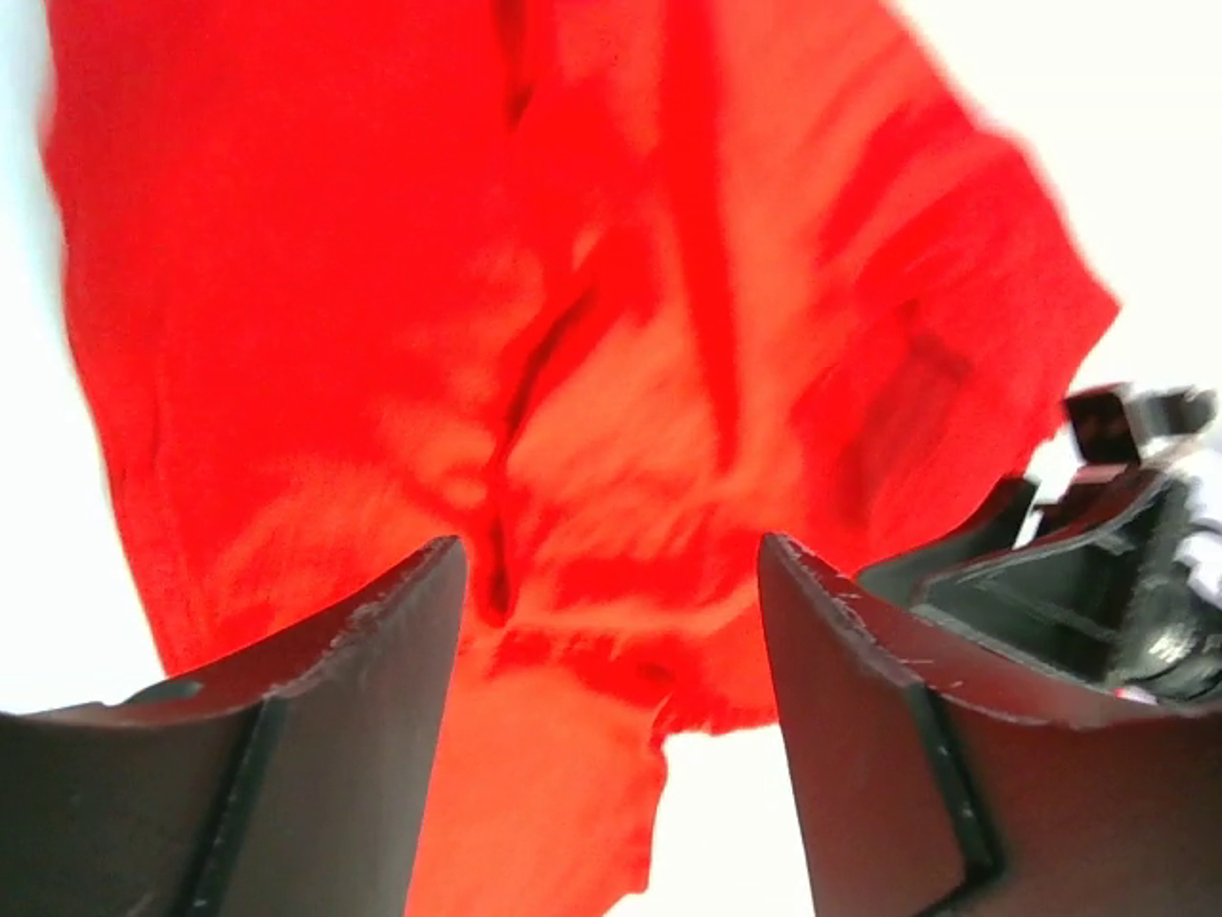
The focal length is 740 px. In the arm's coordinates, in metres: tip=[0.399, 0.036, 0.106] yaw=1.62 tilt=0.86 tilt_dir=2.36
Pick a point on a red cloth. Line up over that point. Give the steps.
Red cloth: at (608, 291)
Where the gripper would land: (412, 442)
Offset right in the picture ≈ 0.070 m
Offset up in the picture ≈ 0.037 m
Picture right, in the arm's axes = (cos(yaw), sin(yaw)) = (cos(1.62), sin(1.62)) = (-0.049, 0.999)
Picture up, in the arm's axes = (-sin(yaw), cos(yaw)) = (-0.999, -0.049)
Move = offset right * picture right + offset up * picture up = 0.070 * (-0.049, 0.999) + 0.037 * (-0.999, -0.049) = (-0.040, 0.068) m
Goal = tip + move = (0.399, 0.036) + (-0.040, 0.068) = (0.359, 0.104) m
Length of the move = sqrt((-0.040)^2 + 0.068^2) = 0.079 m
Already lined up (within 0.02 m)? 0.079 >= 0.02, so no
